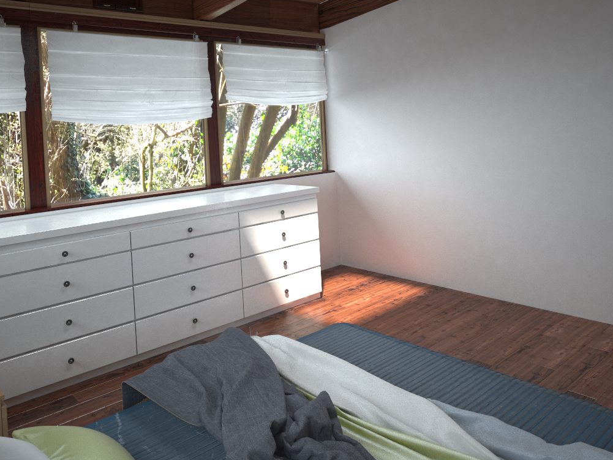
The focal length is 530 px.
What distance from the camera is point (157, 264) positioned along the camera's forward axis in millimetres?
3381

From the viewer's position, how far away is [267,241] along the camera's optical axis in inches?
155

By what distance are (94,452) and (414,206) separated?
3.41m

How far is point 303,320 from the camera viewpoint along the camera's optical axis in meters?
3.94

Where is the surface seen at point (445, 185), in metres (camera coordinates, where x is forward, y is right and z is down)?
(4.29, 1.12, -0.36)

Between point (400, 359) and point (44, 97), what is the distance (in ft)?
8.98

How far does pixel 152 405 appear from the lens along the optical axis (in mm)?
2271

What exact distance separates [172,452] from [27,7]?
283cm

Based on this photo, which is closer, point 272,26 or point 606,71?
point 606,71

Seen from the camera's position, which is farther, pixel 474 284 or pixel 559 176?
pixel 474 284

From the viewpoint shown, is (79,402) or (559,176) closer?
(79,402)

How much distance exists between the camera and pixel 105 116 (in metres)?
3.65

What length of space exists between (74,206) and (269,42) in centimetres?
219

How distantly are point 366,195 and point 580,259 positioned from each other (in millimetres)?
1893

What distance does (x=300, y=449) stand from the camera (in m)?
1.66

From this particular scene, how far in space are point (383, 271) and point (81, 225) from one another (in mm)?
2760

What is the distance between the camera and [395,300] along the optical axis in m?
4.25

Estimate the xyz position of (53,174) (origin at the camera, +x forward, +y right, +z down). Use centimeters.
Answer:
(357, -169, -37)

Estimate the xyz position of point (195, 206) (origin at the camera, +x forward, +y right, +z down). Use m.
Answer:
(3.54, -0.73, -0.16)

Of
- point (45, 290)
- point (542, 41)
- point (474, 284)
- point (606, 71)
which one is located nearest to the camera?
point (45, 290)

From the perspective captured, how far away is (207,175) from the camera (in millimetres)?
4349

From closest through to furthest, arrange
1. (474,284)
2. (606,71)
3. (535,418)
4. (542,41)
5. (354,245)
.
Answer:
(535,418) < (606,71) < (542,41) < (474,284) < (354,245)

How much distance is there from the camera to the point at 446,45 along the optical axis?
4019 millimetres
